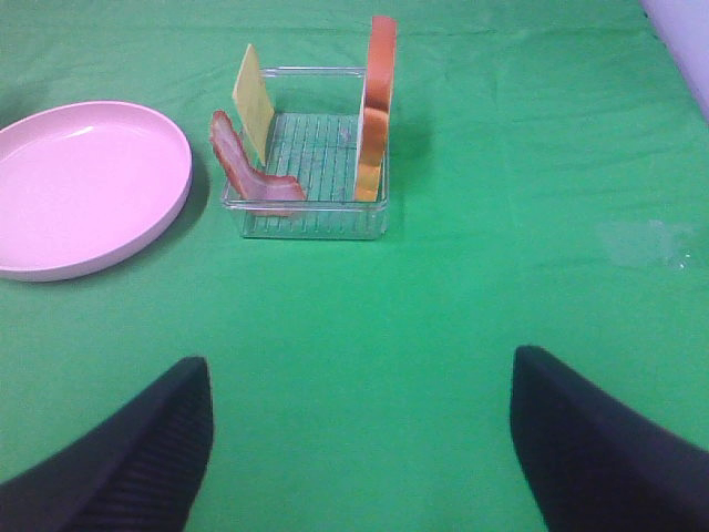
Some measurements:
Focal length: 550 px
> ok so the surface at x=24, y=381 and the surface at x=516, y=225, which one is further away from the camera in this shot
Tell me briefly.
The surface at x=516, y=225 sits farther back.
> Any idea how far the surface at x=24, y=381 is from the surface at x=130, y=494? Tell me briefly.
About 37.3 centimeters, straight-line.
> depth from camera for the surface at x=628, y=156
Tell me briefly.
53.4 centimeters, roughly.
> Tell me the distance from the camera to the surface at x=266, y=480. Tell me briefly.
Roughly 34.4 centimeters from the viewpoint.
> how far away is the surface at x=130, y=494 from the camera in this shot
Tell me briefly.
The camera is 7.9 centimeters from the surface at x=130, y=494.
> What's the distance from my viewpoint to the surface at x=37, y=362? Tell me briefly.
I'd say 39.9 centimeters.
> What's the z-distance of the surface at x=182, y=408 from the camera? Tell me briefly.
Maybe 10.0 centimeters.
